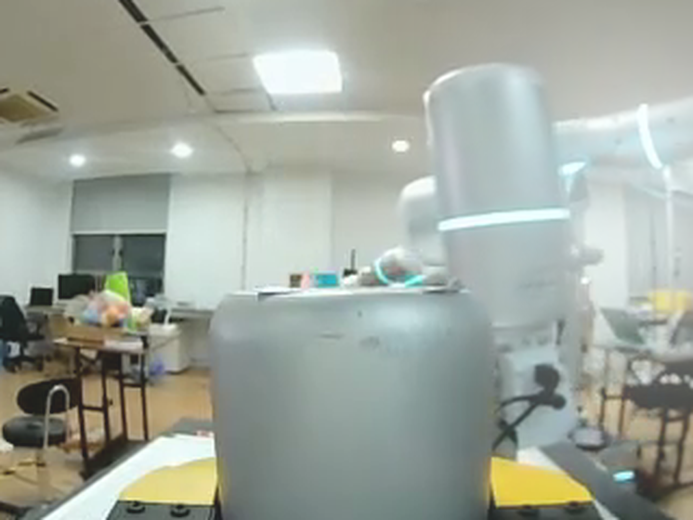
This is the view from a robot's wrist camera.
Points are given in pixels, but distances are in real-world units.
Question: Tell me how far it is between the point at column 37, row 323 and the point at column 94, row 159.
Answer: Approximately 2.14 meters.

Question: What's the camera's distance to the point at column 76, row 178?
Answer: Maybe 5.24 meters.

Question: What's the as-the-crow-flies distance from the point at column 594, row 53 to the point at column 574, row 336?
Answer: 1.99 meters

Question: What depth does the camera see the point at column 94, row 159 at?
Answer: It's roughly 4.63 meters from the lens.

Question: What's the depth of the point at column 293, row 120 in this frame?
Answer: Looks like 3.94 meters.

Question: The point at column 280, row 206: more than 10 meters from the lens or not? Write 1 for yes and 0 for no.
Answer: 0

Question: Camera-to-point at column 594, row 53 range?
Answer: The point at column 594, row 53 sits about 2.61 meters away.

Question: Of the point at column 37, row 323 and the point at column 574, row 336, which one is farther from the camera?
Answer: That's the point at column 37, row 323.

